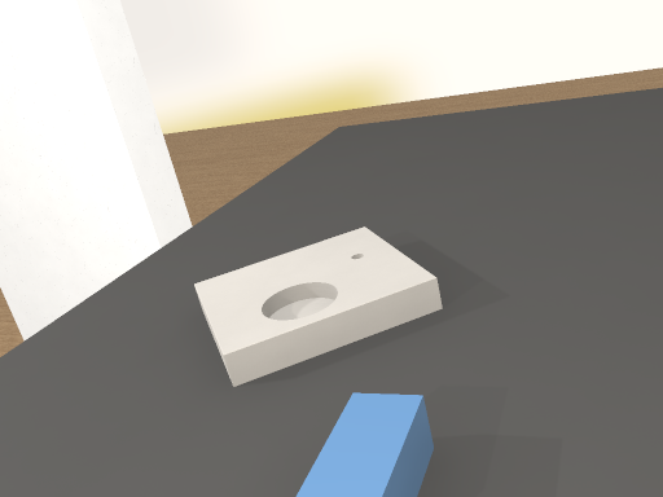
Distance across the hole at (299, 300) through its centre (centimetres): 3.7cm
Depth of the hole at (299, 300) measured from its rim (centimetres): 0.9cm
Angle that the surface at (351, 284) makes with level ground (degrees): 0°
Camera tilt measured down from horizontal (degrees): 21°
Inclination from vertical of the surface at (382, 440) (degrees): 90°
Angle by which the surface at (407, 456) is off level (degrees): 89°
